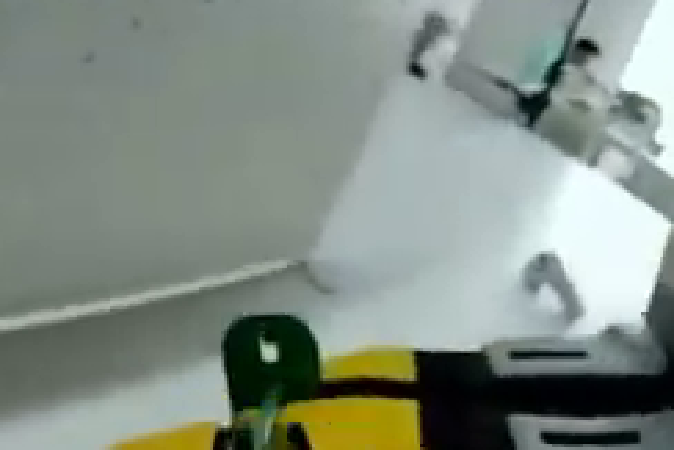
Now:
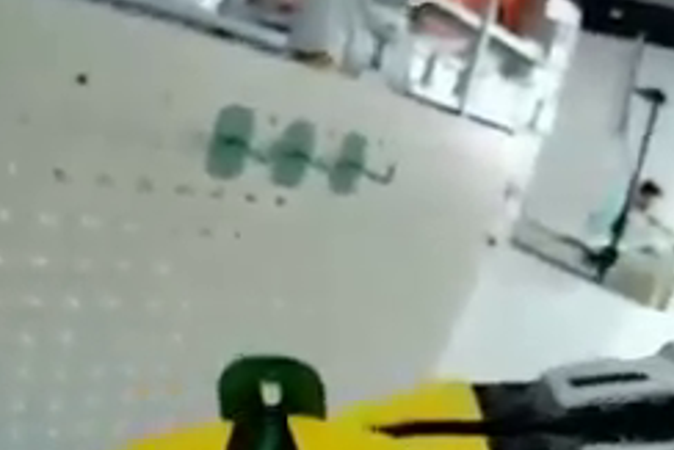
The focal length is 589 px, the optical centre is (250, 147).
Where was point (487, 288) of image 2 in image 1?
[407, 110]
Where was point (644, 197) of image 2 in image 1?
[581, 53]
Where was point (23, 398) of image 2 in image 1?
out of view
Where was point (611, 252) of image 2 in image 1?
[543, 99]
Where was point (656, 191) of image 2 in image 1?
[593, 49]
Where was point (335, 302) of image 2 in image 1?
[241, 102]
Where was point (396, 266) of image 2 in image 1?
[306, 70]
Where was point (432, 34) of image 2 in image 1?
out of view
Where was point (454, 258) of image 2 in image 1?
[368, 69]
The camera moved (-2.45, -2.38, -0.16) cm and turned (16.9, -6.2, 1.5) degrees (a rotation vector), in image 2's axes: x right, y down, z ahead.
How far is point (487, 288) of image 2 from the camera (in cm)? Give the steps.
Match in image 1: (407, 110)
Lens distortion: too large to triangulate
Depth by eye: about 135.8 cm
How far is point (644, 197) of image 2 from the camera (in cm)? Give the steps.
Match in image 1: (581, 53)
Lens distortion: too large to triangulate
Depth by eye: about 414.7 cm
